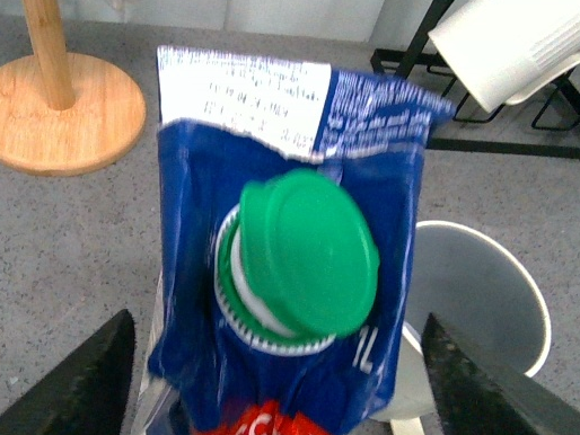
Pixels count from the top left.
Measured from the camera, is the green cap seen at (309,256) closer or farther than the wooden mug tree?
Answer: closer
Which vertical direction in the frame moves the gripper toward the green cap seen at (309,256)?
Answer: up
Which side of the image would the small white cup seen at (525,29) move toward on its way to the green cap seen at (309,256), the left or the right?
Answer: left
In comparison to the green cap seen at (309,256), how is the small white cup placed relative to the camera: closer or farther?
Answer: farther
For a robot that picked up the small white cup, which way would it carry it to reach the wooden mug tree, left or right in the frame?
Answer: left
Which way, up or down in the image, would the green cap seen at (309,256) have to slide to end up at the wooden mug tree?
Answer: up
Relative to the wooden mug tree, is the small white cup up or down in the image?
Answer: up
